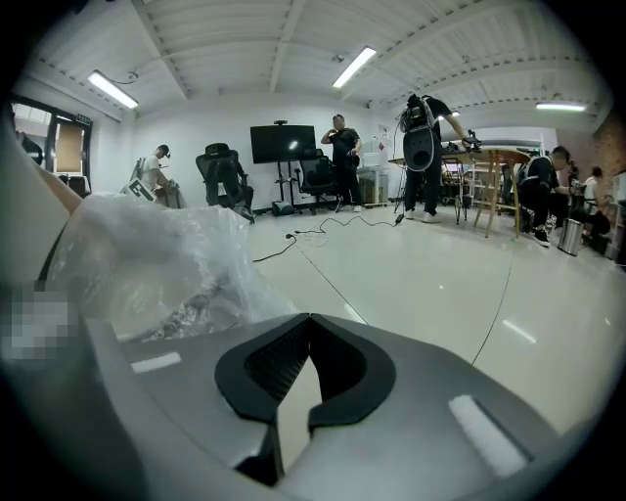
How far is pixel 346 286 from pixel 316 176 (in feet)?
7.78

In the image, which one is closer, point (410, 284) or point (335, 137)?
point (410, 284)

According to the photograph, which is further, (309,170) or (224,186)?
(309,170)

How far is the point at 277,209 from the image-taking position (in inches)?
100.21

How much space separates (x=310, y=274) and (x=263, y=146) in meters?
2.68

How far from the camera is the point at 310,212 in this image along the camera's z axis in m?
2.46

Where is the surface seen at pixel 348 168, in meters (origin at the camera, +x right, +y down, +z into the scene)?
(0.568, -1.212, 2.114)

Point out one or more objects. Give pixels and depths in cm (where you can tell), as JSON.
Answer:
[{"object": "dark screen", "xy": [283, 144], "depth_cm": 236.6}, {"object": "trash bag", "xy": [157, 259]}]

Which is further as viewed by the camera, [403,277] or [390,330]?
[403,277]

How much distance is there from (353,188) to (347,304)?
7.120 feet

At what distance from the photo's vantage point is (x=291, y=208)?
258.8cm

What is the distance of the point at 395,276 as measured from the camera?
52.5 cm

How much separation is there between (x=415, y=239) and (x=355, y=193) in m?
1.55

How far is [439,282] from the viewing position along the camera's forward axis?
1.456 feet

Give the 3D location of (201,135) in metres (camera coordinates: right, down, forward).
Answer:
(-2.184, -2.184, 2.075)

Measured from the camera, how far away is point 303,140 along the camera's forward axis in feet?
8.01

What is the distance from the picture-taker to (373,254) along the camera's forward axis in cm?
73.4

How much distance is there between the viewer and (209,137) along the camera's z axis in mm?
2155
